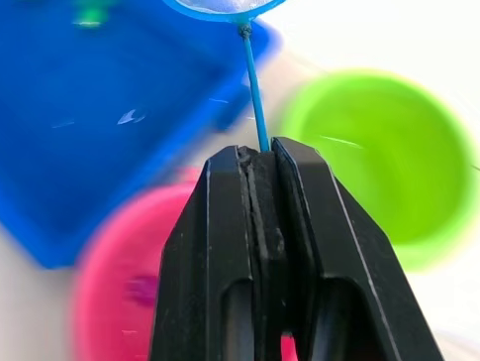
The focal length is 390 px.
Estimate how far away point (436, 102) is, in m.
0.234
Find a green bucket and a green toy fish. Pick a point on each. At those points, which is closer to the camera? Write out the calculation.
Green bucket: pixel (394, 145), depth ≈ 25.9 cm
Green toy fish: pixel (95, 6), depth ≈ 31.9 cm
Comparison: 25.9 < 31.9
Closer: green bucket
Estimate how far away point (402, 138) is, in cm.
25.5
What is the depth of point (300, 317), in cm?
6.2
